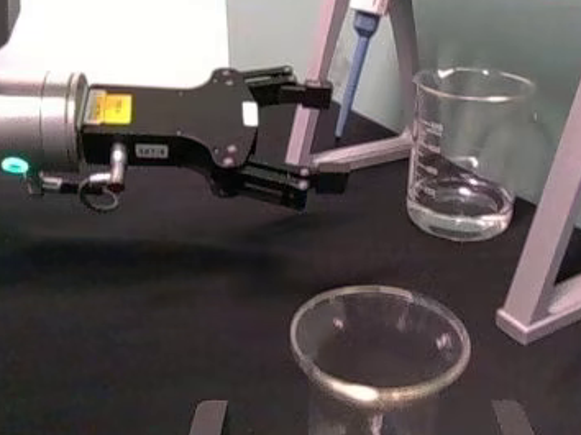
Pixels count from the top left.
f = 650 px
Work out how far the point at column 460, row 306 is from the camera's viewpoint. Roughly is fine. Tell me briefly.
The z-distance from the camera to the point at column 460, row 306 is 42cm.
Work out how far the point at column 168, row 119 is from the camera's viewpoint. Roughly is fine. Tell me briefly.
The z-distance from the camera to the point at column 168, row 119 is 37cm.
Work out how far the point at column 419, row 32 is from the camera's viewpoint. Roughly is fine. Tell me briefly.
The z-distance from the camera to the point at column 419, row 32 is 65cm.
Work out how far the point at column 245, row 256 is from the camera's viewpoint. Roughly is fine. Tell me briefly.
The z-distance from the camera to the point at column 245, row 256 is 48cm.
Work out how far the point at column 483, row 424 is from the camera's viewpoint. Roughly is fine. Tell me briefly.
The z-distance from the camera to the point at column 483, row 424 is 33cm.
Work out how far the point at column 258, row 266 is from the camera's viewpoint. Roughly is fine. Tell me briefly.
The z-distance from the camera to the point at column 258, row 266 is 47cm.
